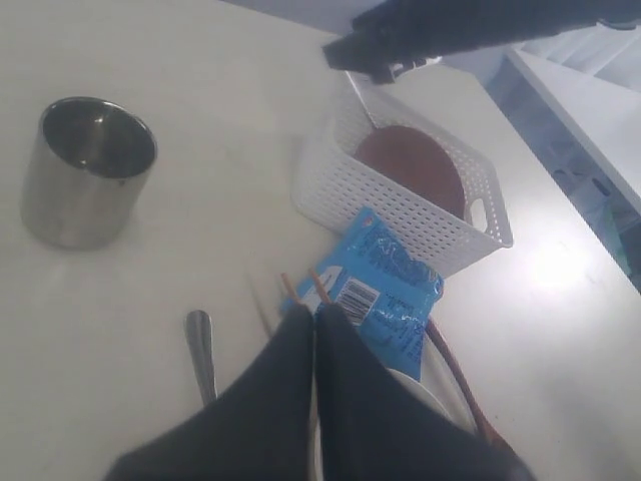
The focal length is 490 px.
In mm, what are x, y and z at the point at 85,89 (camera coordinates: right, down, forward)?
(-208, -115, 444)

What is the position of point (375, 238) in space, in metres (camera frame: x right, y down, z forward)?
(0.049, 0.018, 0.431)

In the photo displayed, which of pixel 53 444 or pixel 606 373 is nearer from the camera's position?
pixel 53 444

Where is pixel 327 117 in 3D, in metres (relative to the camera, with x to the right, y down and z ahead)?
(0.007, -0.096, 0.471)

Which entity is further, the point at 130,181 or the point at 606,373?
the point at 606,373

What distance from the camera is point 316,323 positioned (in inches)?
4.08

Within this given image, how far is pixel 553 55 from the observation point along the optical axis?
1.557 m

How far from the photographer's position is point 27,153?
37.0cm

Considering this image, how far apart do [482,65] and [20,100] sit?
1207 millimetres

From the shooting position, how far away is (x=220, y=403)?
2.82 inches

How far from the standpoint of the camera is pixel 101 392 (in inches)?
11.45

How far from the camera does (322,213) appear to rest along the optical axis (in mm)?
475

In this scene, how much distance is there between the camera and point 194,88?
20.60 inches

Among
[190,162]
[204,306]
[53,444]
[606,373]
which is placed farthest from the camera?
[606,373]

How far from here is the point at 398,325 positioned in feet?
1.237

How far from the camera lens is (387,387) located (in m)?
0.078

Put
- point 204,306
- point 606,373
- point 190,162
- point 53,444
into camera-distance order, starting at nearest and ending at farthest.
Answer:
point 53,444 → point 204,306 → point 190,162 → point 606,373

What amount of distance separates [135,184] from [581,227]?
78.8cm

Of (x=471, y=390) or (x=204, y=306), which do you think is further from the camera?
(x=471, y=390)

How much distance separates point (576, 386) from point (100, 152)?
53.5 centimetres

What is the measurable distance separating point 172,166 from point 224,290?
12.7 cm

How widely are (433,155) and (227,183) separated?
0.244m

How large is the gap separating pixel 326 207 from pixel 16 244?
0.251 meters
